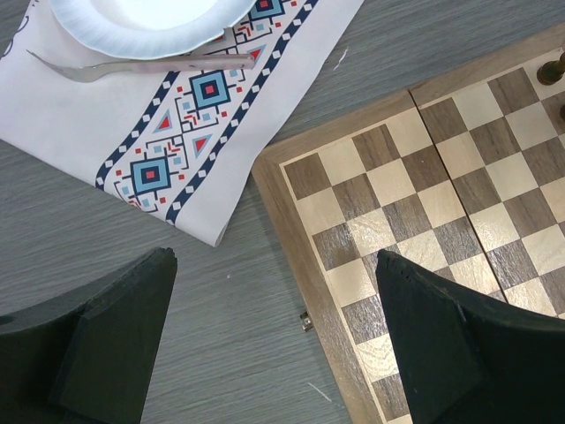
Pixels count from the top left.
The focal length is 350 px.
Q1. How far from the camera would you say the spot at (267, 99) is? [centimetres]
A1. 31.0 centimetres or so.

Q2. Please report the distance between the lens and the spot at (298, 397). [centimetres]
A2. Depth: 29.2 centimetres.

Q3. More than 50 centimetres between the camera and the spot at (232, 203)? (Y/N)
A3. N

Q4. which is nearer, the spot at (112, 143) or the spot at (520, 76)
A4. The spot at (520, 76).

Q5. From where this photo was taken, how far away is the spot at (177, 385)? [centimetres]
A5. That's 30.3 centimetres.

